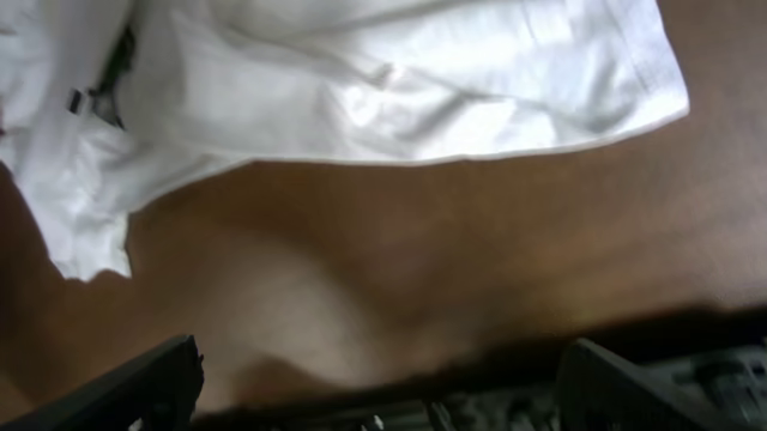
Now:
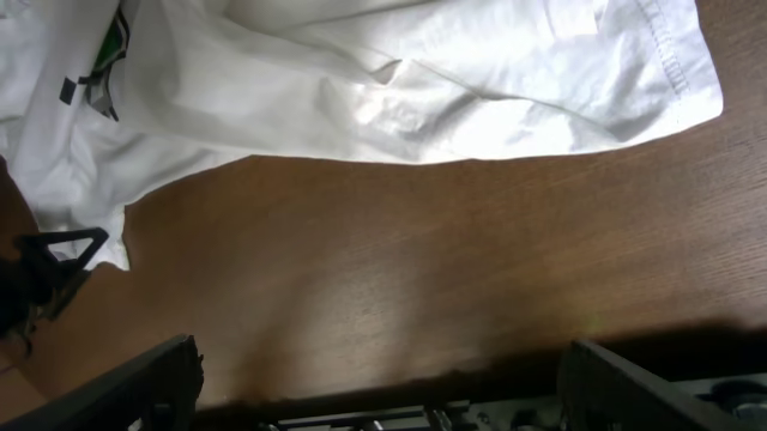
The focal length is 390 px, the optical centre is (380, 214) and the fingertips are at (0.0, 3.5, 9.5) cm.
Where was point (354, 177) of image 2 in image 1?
[351, 182]
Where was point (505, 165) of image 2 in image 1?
[495, 166]
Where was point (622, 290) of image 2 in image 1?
[608, 279]
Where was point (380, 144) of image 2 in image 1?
[376, 145]
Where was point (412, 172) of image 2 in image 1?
[407, 175]
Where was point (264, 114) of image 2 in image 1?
[265, 120]
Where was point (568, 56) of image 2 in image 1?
[548, 60]
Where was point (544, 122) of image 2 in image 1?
[529, 121]
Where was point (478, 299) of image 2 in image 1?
[472, 294]
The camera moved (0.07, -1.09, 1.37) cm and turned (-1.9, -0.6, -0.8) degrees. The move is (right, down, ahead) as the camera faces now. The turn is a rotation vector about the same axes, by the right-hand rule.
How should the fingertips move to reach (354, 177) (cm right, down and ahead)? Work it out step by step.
Same point in image 1: (351, 182)
Lens distortion: small, but the parallax is too slight for a reliable depth
Depth by eye ≈ 29.5 cm
Right of the camera = (x - centre x) × depth / focal length = (354 - 380) × 29.5 / 390 = -2.0 cm
Down from the camera = (y - centre y) × depth / focal length = (177 - 214) × 29.5 / 390 = -2.8 cm
Offset = (right, down, depth) - fingertips = (-2.0, -2.8, 29.5) - (0.0, 3.5, 9.5) = (-2.0, -6.3, 20.0) cm
Would the fingertips close on that exact spot? no
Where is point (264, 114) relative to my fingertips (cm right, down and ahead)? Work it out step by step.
Same point in image 1: (265, 120)
Lens distortion: small
Corrected for the turn = (265, 120) rotated by (1.9, 0.6, 0.8) degrees = (270, 105)
Shift in y = 105 - 114 = -9 px, too small to triangulate
Depth by eye ≈ 30.0 cm
Right of the camera = (x - centre x) × depth / focal length = (264 - 380) × 30.0 / 390 = -8.9 cm
Down from the camera = (y - centre y) × depth / focal length = (114 - 214) × 30.0 / 390 = -7.7 cm
Offset = (right, down, depth) - fingertips = (-8.9, -7.7, 30.0) - (0.0, 3.5, 9.5) = (-8.9, -11.2, 20.5) cm
Would the fingertips close on that exact spot? no
